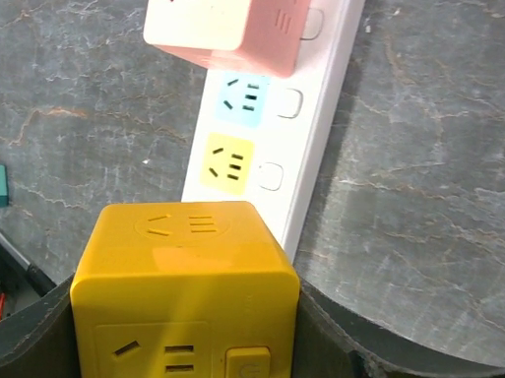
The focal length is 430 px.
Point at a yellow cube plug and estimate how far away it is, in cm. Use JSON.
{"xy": [183, 292], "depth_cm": 10.7}
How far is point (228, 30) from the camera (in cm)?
18.8
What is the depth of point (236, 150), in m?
0.258
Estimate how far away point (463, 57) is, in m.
0.213
